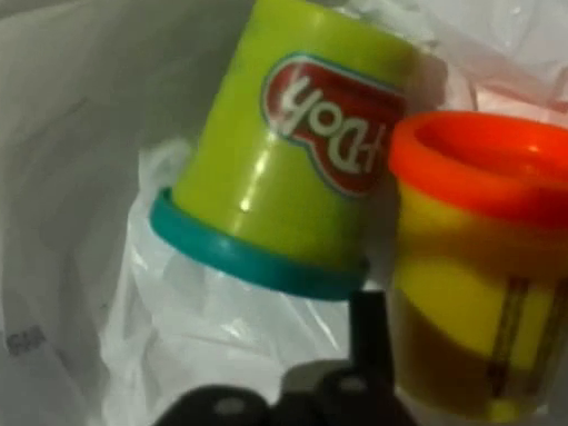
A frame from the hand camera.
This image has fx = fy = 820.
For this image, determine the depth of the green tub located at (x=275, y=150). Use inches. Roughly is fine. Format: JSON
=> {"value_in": 6}
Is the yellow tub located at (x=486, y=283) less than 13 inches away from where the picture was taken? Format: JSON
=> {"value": true}
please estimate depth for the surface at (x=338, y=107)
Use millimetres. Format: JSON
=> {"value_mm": 161}
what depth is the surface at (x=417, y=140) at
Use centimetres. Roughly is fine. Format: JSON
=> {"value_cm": 16}
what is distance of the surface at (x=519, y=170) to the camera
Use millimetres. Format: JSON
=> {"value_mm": 169}
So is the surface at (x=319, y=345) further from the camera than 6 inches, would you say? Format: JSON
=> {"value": true}
